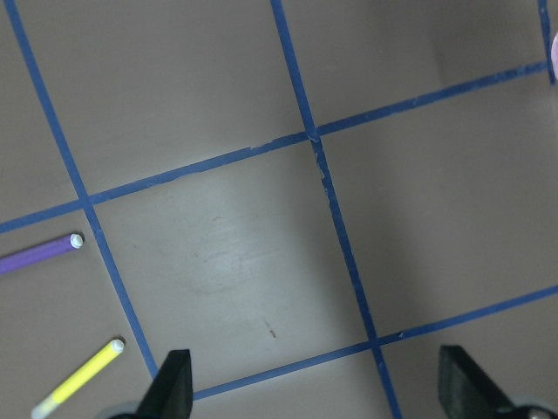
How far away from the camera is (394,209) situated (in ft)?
1.297

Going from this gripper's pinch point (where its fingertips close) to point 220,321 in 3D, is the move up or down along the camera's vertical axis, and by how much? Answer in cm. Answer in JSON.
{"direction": "down", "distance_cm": 5.4}

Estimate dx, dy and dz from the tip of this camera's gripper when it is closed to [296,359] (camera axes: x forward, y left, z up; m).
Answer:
(0.264, -0.004, -0.098)

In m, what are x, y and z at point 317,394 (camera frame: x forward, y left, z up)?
(0.435, -0.039, -0.197)

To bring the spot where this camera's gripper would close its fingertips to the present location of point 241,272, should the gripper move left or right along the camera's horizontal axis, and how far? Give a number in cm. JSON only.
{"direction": "left", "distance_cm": 5.2}

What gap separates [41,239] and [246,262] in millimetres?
193

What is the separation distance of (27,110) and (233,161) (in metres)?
0.184

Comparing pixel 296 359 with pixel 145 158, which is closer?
pixel 145 158

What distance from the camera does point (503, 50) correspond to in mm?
370

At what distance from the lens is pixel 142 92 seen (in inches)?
14.04

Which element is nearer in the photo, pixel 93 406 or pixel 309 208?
pixel 309 208

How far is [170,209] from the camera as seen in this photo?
14.99 inches

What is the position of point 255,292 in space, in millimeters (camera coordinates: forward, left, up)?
(405, 26, -82)

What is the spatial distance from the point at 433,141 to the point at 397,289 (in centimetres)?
15.1

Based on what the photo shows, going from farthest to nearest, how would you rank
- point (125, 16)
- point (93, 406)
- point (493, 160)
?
point (93, 406), point (493, 160), point (125, 16)

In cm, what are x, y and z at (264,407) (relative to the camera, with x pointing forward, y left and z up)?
(43.4, 1.8, -21.0)

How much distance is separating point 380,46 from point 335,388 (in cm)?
34.7

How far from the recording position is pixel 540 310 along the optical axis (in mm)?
430

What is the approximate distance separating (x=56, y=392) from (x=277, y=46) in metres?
0.404

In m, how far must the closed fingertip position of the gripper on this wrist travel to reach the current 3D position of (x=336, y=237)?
0.243

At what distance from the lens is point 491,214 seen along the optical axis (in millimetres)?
403

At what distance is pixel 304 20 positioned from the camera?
0.353 m

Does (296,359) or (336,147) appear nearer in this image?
(336,147)

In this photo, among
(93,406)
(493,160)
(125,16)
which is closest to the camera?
(125,16)

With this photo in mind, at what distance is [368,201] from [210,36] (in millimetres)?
207

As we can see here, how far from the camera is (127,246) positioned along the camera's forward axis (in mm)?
386

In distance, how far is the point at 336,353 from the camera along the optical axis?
1.396 ft
